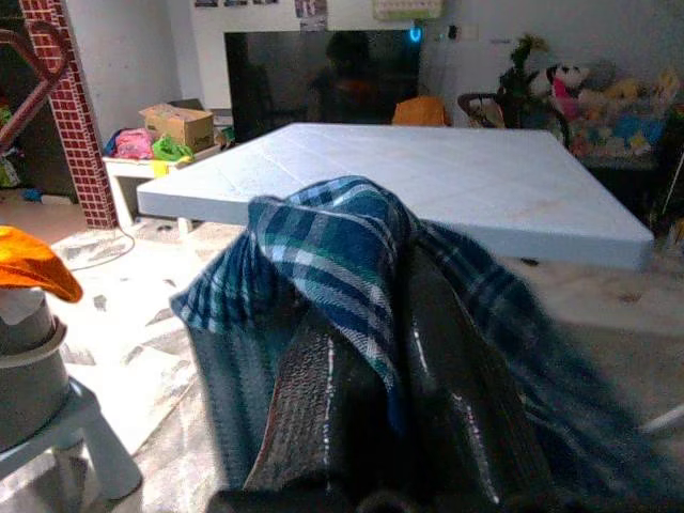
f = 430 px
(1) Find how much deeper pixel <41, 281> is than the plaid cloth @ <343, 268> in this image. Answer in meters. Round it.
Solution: 0.67 metres.
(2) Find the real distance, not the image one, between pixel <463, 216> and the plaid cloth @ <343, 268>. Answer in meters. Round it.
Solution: 0.57 metres.
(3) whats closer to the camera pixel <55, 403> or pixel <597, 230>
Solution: Pixel <597, 230>.
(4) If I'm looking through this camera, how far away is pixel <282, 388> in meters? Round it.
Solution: 0.06 metres.
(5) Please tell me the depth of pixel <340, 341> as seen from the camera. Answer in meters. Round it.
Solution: 0.06 metres.
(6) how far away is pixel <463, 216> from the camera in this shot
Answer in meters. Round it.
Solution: 0.61 metres.
